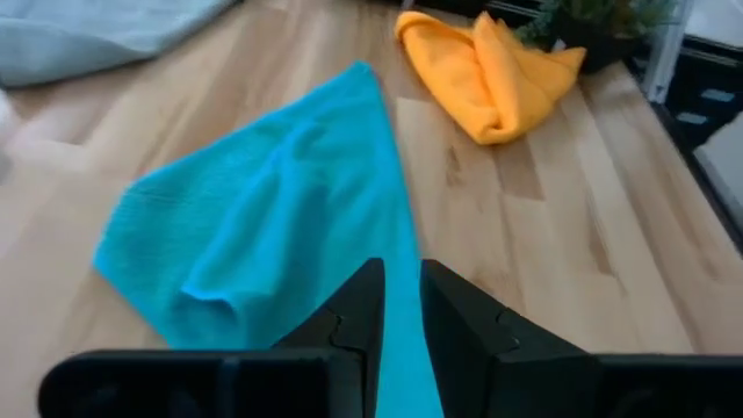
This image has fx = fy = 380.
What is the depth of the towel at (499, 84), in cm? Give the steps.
Physical size ≈ 16.5 cm
Edge pixels: (405, 49), (554, 104)
Size in pixels = √((554 - 405)² + (104 - 49)²) = 159 px
Distance from the camera = focal length · physical size / size in pixels = 380 · 16.5 / 159 = 39.4 cm
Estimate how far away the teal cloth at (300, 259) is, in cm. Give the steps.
Physical size ≈ 17.9 cm
Edge pixels: (124, 296), (414, 236)
Size in pixels = √((414 - 124)² + (296 - 236)²) = 296 px
Distance from the camera = focal length · physical size / size in pixels = 380 · 17.9 / 296 = 23.0 cm
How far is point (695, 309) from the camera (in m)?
0.280
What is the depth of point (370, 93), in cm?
34.0
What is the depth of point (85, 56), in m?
0.288
